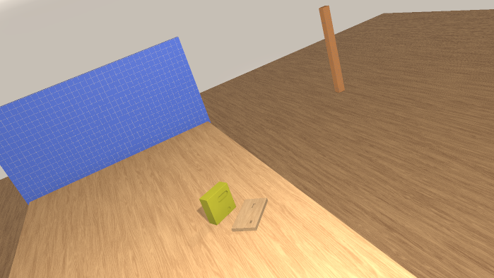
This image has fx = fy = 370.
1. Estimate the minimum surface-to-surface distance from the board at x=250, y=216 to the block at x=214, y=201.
3 cm.
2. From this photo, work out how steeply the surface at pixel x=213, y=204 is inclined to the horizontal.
90 deg.
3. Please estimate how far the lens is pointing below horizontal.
23 deg.
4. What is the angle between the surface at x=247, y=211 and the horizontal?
0 deg.
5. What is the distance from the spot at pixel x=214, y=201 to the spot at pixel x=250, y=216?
12 cm.
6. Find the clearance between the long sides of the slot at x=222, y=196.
2 cm.
